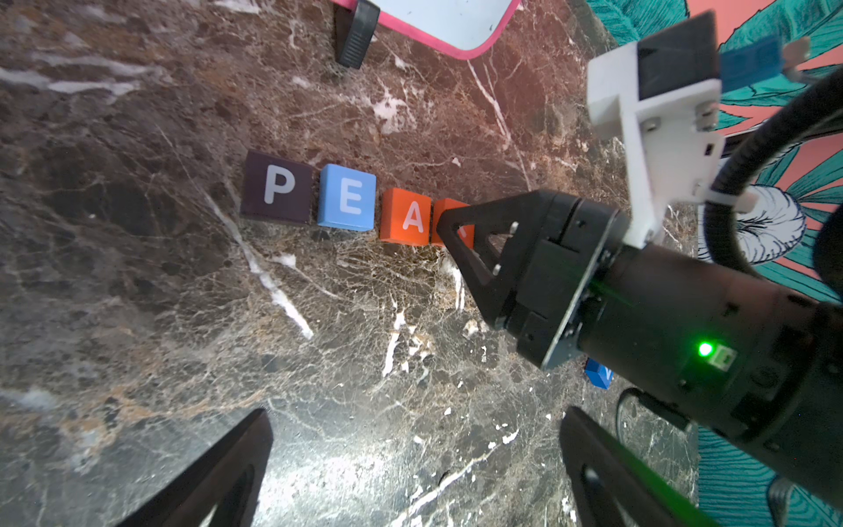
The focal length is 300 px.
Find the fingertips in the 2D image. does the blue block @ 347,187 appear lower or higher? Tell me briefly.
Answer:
In the 2D image, the blue block @ 347,187 appears higher than the fingertips.
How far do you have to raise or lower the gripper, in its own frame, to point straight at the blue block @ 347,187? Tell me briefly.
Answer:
You'd move 46 mm up.
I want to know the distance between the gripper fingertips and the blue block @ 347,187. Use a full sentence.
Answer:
Measured from the fingertips, the blue block @ 347,187 is 116 mm away.
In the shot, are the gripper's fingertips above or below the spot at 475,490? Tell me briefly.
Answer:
In the shot, the gripper's fingertips are above the spot at 475,490.
